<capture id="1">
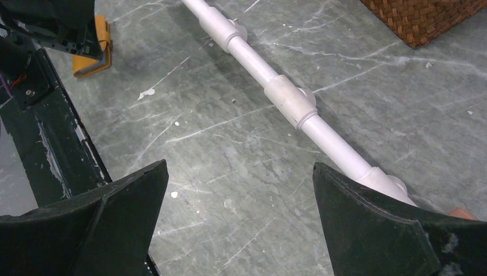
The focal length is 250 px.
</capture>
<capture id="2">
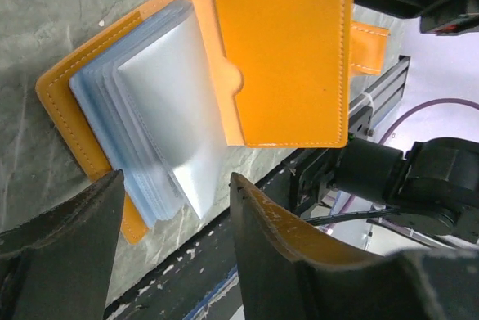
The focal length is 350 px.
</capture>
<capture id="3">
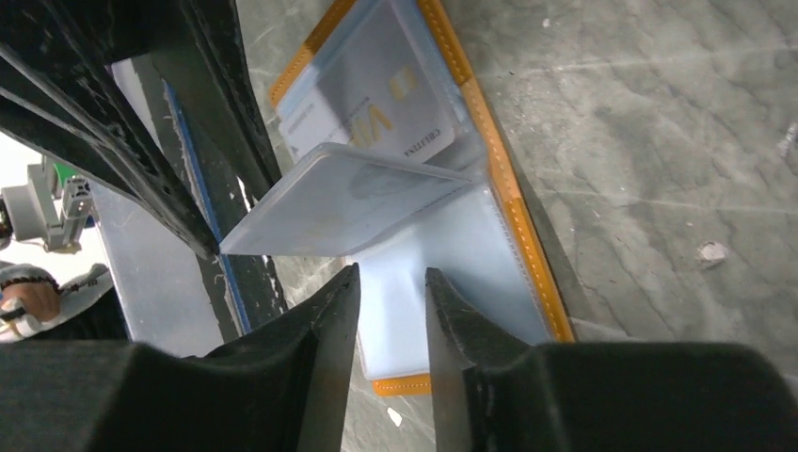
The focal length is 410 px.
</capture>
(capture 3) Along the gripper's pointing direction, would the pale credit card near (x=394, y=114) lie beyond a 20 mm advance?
Yes.
